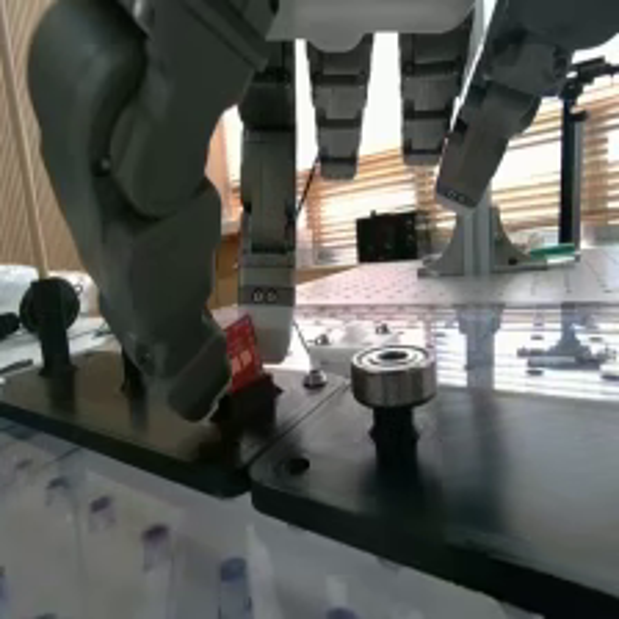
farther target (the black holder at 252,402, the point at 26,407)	The point at 26,407.
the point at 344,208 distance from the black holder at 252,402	295.1 centimetres.
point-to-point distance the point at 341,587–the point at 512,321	19.9 centimetres.
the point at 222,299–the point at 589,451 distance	354.0 centimetres.
